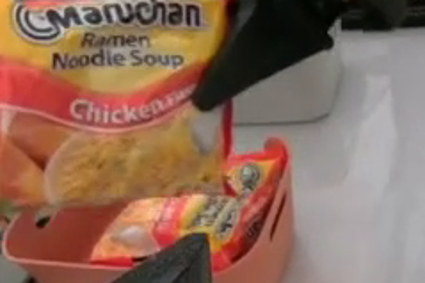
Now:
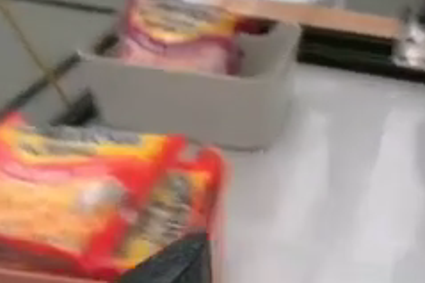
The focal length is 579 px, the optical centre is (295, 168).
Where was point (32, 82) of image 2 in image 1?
hidden
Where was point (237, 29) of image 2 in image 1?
hidden
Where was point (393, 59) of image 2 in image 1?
out of view
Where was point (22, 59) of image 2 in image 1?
hidden
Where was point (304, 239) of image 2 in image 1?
[380, 194]
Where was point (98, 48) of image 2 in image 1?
hidden
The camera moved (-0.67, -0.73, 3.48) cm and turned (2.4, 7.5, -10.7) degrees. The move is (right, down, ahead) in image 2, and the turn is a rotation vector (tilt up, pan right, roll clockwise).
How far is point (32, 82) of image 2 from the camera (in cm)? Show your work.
Same point in image 1: hidden, so can't triangulate
Depth by eye ≈ 231.5 cm
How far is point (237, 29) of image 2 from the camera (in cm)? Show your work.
Same point in image 1: hidden, so can't triangulate
Depth by eye ≈ 56.8 cm
